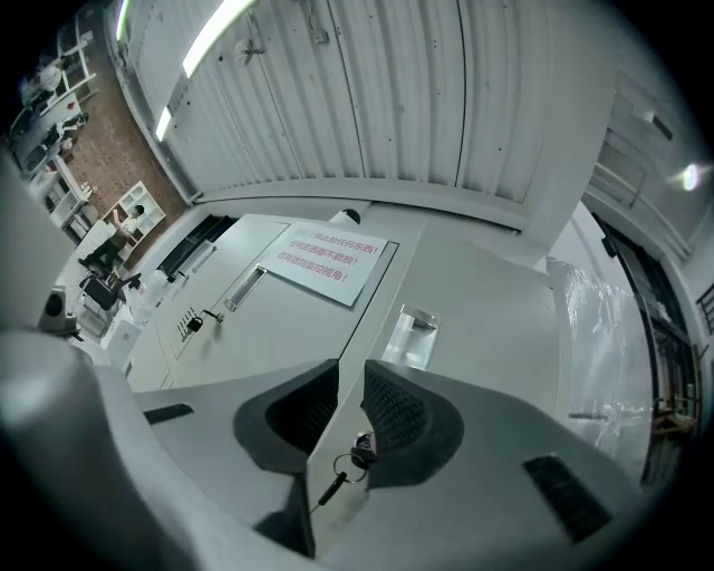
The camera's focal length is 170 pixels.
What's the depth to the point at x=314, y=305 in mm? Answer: 251 millimeters.
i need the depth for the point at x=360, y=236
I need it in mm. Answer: 327 millimeters.
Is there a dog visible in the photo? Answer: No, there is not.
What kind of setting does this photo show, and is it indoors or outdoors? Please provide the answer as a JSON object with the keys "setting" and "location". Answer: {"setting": "a workspace or office-like room", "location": "indoors"}
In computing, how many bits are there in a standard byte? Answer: Eight bits.
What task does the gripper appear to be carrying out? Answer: The gripper appears to be handling a key at the lock of a pale cabinet.
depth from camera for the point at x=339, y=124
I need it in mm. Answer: 1010 millimeters.
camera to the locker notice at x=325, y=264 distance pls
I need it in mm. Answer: 294 millimeters.
